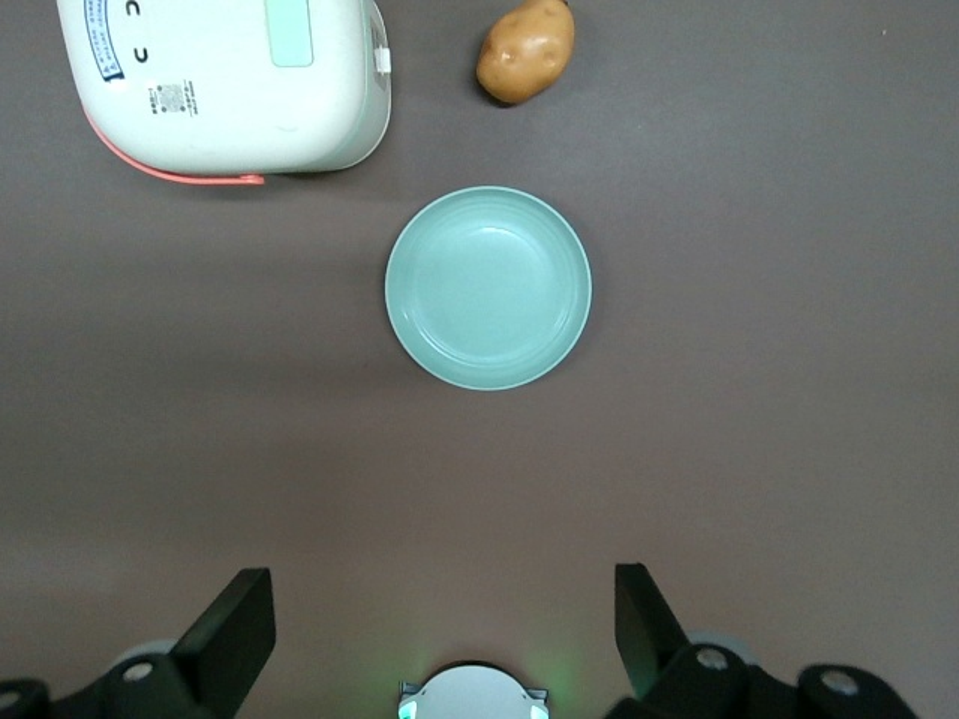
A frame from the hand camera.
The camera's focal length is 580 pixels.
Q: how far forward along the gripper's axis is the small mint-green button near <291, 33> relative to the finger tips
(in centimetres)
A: 22.6
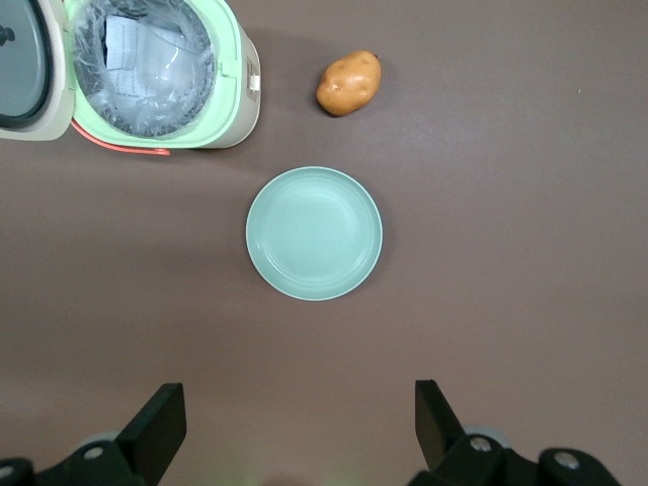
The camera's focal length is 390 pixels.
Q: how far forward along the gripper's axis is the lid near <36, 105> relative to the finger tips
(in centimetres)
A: 23.1
